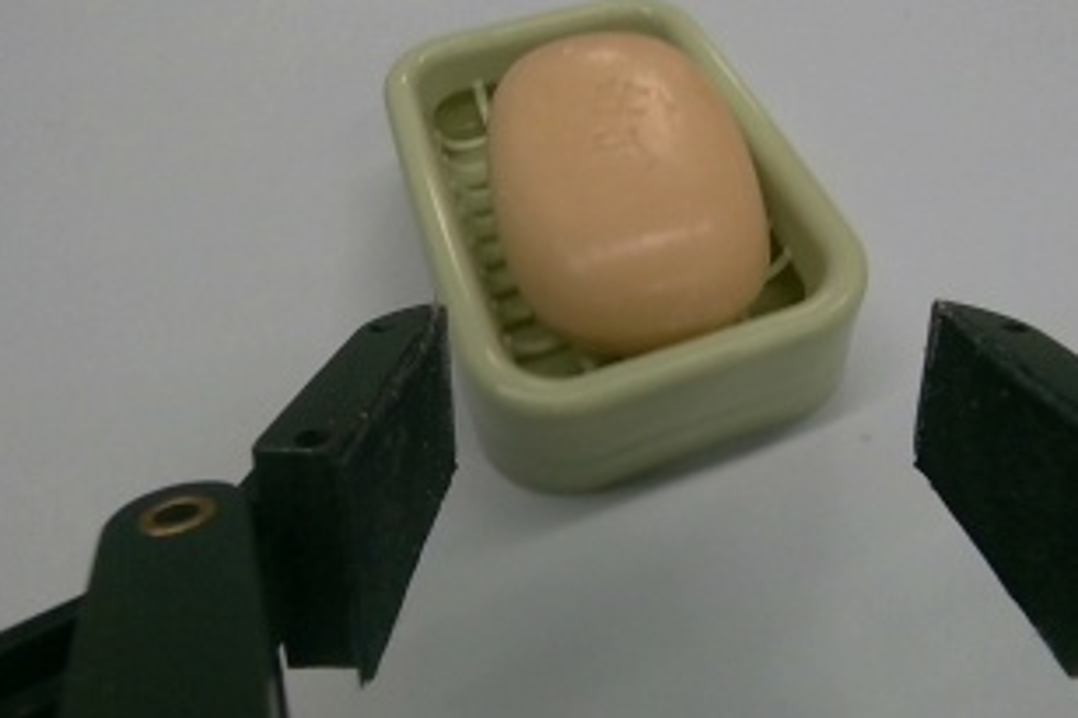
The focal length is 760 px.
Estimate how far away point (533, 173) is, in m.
0.157
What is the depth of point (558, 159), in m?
0.157
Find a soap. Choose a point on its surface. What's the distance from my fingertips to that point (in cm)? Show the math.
Where the fingertips would meet: at (670, 362), depth ≈ 11.4 cm
Soap: at (628, 197), depth ≈ 15.2 cm
Forward = object depth - fingertip depth = 15.2 - 11.4 = 3.8 cm
Right of the fingertips ≈ -0.5 cm
Down from the fingertips ≈ -3.0 cm
Straight-line distance = √(forward² + right² + down²) = √(3.8² + (-0.5)² + (-3.0)²) = 4.9 cm
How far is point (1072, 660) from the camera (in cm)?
7.1
